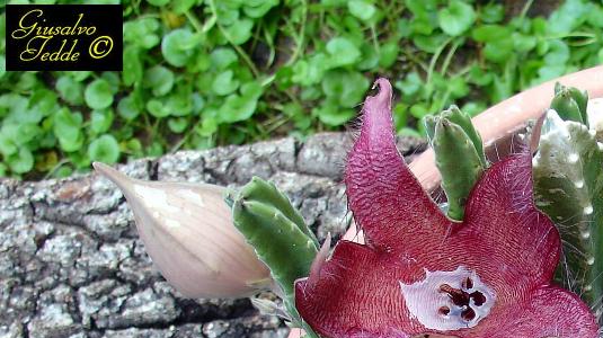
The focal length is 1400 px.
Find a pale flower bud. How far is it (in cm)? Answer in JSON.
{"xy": [192, 237], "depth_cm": 44.7}
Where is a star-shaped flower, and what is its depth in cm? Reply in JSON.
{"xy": [440, 268], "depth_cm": 40.8}
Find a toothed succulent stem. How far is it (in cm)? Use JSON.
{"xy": [292, 265], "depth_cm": 39.2}
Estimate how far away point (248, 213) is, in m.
0.37
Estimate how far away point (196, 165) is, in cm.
57.3
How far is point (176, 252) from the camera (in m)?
0.45
